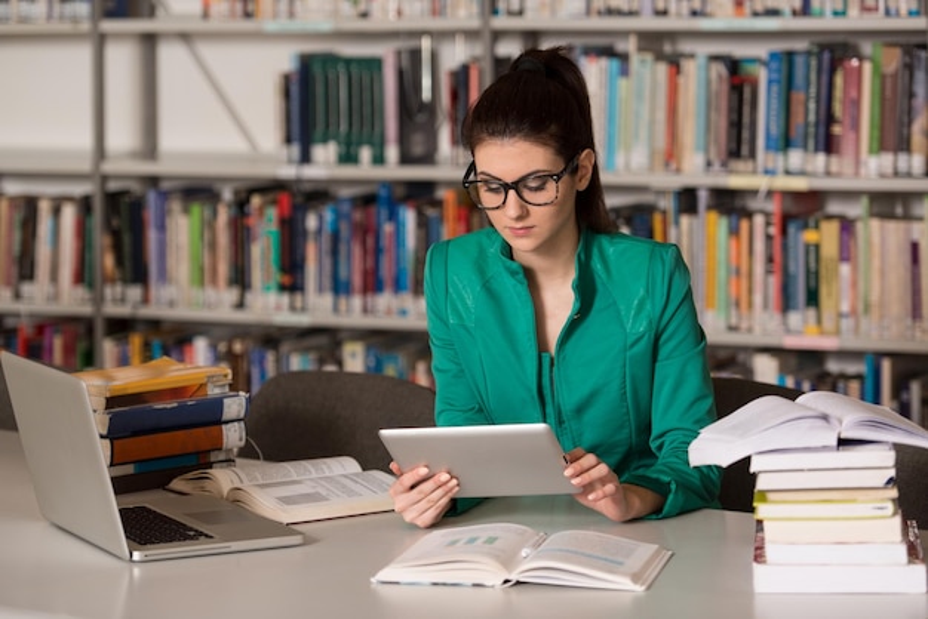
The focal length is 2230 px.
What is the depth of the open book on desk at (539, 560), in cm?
273.0
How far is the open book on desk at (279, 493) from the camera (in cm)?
310.5
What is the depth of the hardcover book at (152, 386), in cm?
319.9
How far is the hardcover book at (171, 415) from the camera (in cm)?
319.3
